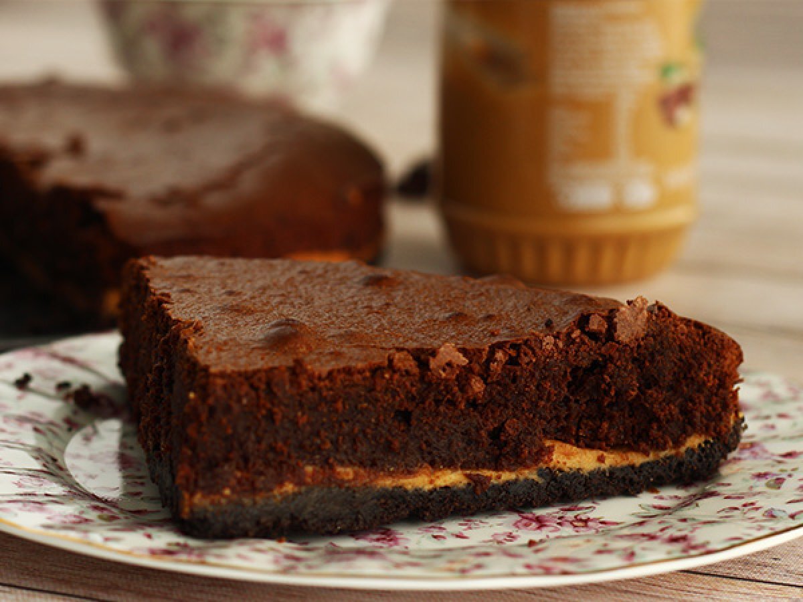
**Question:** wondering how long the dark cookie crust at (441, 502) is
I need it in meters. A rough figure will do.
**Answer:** 0.11

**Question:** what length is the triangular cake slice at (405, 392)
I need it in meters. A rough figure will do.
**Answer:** 0.11

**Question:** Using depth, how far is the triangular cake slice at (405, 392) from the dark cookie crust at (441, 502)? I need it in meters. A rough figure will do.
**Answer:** 0.02

